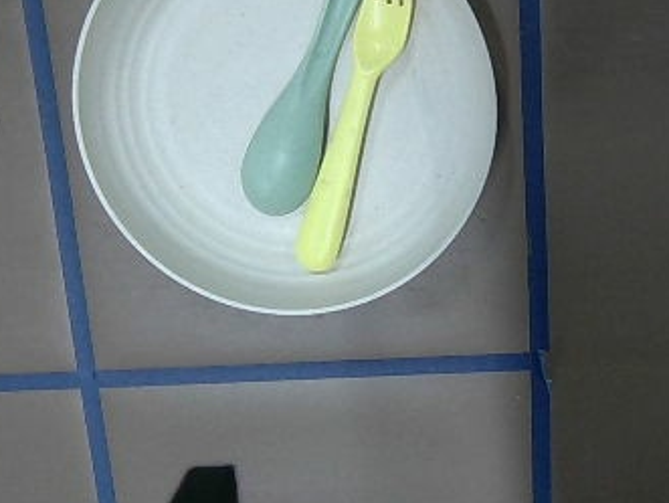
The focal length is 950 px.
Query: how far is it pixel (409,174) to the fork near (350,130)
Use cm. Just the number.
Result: 4.0
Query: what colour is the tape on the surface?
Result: the tape is blue.
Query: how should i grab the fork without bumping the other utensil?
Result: pinch it near the end of its handle, where there's a bit more space, and lift it straight up.
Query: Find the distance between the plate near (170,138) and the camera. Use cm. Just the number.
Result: 47.9
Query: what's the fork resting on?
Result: it's lying on the plate, right next to a green utensil.
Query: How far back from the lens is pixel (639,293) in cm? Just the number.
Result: 47.4
